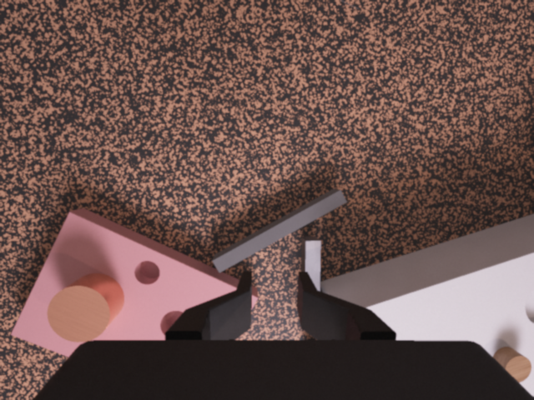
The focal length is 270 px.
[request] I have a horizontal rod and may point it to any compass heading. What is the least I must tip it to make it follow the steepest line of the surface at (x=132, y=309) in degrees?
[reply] About 0 deg.
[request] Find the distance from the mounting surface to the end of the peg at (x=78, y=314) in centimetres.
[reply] About 2.3 cm.
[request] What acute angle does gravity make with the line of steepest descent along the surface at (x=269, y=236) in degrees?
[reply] About 89 deg.
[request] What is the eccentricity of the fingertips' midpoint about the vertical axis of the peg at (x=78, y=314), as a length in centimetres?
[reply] About 12.7 cm.
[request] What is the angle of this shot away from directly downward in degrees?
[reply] About 8 deg.
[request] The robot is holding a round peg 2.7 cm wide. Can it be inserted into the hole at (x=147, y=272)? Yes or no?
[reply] No.
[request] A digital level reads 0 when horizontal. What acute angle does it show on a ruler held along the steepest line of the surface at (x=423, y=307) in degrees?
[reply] About 0 deg.
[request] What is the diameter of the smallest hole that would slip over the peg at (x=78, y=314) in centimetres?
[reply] About 3.9 cm.
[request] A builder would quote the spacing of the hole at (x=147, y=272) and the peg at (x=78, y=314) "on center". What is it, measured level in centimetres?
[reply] About 4.1 cm.
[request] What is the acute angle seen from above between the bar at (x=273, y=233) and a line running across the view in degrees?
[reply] About 28 deg.
